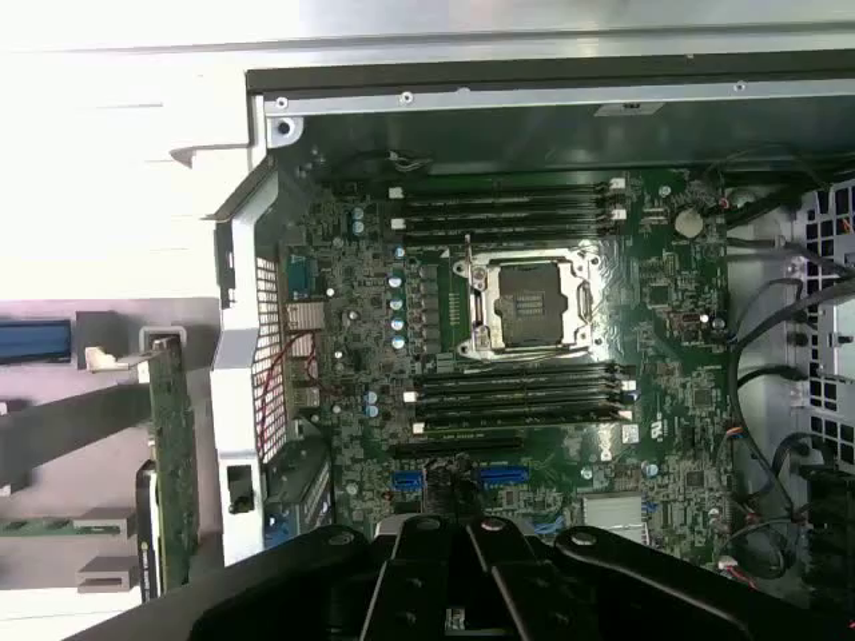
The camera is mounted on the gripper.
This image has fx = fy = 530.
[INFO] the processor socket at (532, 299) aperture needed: 8.8 centimetres.
